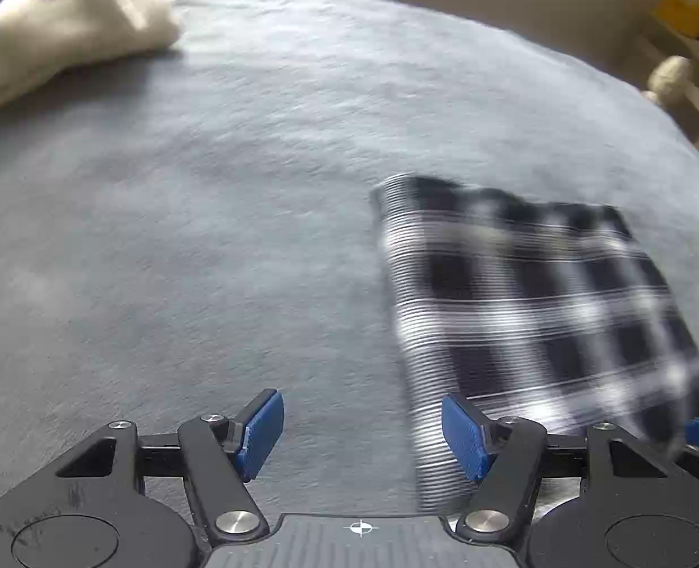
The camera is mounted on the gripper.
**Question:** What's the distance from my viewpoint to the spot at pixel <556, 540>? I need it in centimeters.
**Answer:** It's 4.9 cm away.

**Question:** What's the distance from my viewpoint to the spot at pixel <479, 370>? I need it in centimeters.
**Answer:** It's 20.1 cm away.

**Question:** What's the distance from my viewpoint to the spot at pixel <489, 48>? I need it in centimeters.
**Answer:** It's 50.0 cm away.

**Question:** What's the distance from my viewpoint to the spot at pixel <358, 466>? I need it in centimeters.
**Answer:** It's 18.0 cm away.

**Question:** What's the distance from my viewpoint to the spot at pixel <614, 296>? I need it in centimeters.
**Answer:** It's 24.6 cm away.

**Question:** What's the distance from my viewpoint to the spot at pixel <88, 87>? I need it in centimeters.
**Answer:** It's 28.3 cm away.

